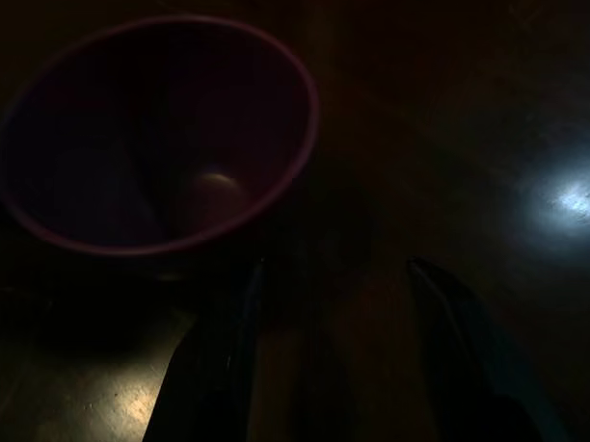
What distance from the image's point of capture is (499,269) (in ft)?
0.565

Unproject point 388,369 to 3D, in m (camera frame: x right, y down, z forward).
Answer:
(0.035, 0.056, 0.148)

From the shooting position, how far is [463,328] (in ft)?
0.250

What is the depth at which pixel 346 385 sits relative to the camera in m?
0.145

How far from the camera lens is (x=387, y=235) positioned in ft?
0.595

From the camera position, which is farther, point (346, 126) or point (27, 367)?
point (346, 126)

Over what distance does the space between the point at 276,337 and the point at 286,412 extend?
0.028 m

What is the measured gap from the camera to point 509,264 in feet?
0.569

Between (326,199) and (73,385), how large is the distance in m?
0.132

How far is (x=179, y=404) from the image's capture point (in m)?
0.063

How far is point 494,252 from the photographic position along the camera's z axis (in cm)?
17.6

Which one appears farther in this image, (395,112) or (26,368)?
(395,112)

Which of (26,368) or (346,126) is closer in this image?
(26,368)

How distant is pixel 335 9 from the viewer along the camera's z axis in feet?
0.967

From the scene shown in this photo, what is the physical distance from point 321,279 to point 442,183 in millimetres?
80

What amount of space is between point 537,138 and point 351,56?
4.86 inches

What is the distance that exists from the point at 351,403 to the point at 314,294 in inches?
1.79

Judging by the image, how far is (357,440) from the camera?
5.37 inches

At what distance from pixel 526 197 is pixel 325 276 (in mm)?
109

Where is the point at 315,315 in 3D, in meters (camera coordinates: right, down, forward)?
(0.009, 0.039, 0.163)

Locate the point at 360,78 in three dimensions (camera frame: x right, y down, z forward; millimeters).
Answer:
(41, -90, 247)
